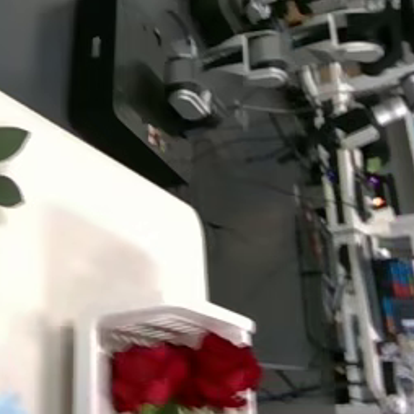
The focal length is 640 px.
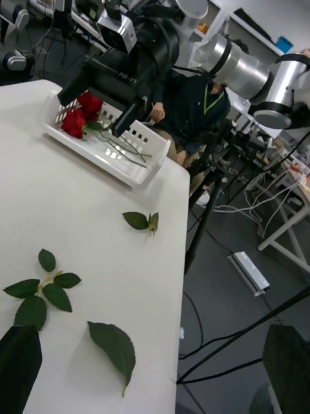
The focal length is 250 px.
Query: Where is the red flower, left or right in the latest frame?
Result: left
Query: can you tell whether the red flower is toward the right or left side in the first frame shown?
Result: left
